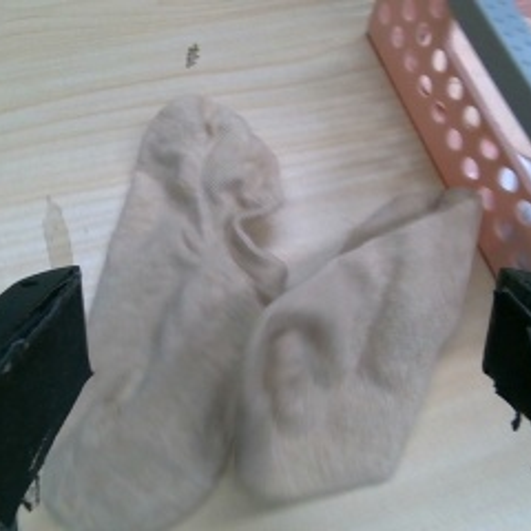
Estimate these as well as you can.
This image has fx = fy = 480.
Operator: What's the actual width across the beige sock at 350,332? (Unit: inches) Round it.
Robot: ~3 inches
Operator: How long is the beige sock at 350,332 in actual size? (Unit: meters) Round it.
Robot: ~0.14 meters
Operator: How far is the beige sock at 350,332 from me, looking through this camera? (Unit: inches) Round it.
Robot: ~8 inches
